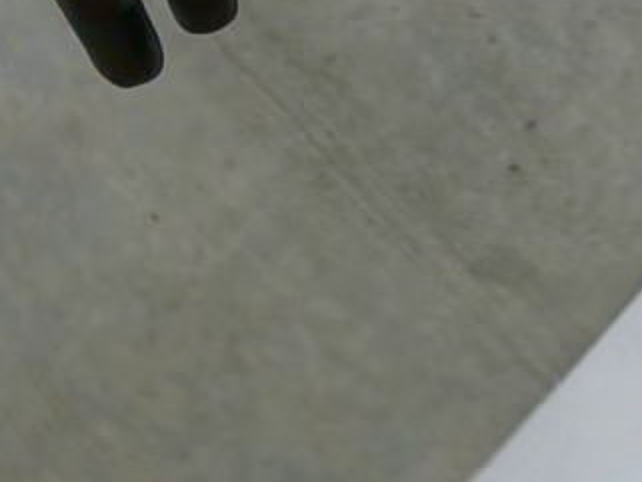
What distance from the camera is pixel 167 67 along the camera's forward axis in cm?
62.0

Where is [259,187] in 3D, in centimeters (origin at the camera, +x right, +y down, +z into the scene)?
(-4.6, -4.2, 62.0)

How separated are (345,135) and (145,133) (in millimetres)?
151

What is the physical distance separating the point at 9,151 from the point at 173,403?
0.22 meters

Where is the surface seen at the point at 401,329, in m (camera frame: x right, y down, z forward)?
(0.064, 0.070, 0.622)

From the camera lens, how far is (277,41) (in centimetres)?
63.0

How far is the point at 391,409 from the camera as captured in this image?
616 mm

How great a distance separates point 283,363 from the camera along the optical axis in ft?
2.00

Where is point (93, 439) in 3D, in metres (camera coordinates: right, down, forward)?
(-0.162, 0.143, 0.592)

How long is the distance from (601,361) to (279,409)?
25.3cm

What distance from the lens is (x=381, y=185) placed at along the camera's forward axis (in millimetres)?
630

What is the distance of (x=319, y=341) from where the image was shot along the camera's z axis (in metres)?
0.61

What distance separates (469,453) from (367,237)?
0.630 feet

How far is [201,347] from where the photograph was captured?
1.987 feet

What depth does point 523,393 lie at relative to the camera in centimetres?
62.8

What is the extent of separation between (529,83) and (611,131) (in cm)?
8.4

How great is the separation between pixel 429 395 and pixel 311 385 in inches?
3.71

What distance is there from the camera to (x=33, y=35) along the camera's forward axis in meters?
0.61
